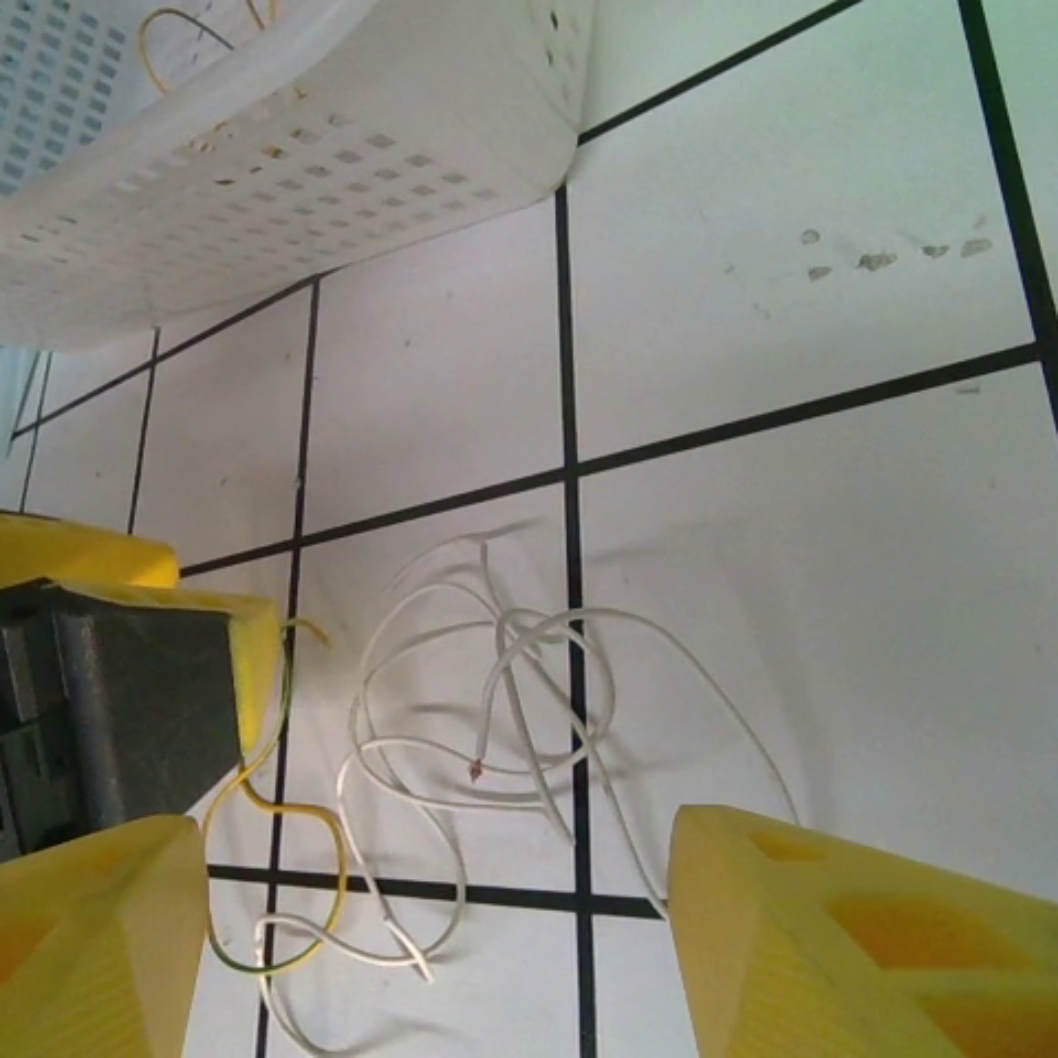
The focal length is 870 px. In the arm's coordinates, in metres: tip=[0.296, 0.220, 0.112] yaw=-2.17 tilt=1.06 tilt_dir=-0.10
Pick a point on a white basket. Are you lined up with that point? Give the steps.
White basket: pixel (366, 126)
Spot straight below the gripper: (777, 879)
Error right in the picture ≈ -0.035 m
Error up in the picture ≈ 0.156 m
Picture right, in the arm's axes = (cos(yaw), sin(yaw)) = (cos(-2.17), sin(-2.17)) = (-0.564, -0.826)
Picture up, in the arm's axes = (-sin(yaw), cos(yaw)) = (0.826, -0.564)
Move = error right × picture right + error up × picture up = -0.035 × (-0.564, -0.826) + 0.156 × (0.826, -0.564) = (0.149, -0.059) m
New position = tip + move = (0.296, 0.220) + (0.149, -0.059) = (0.445, 0.161) m
Distance to move = √(0.149² + (-0.059)²) = 0.160 m
Lined up (within 0.02 m)? 0.160 ≥ 0.02, so no
